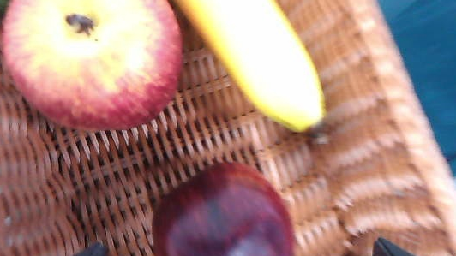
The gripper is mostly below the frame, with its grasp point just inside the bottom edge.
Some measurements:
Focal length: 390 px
the apple left/right of gripper:
Left
finger alignment to the banana:
Left 0.004 m; up 0.062 m
up-down alignment to the apple, tool frame:
Up 0.061 m
the apple forward offset from the fingertips along the gripper's pointing direction:
0.043 m
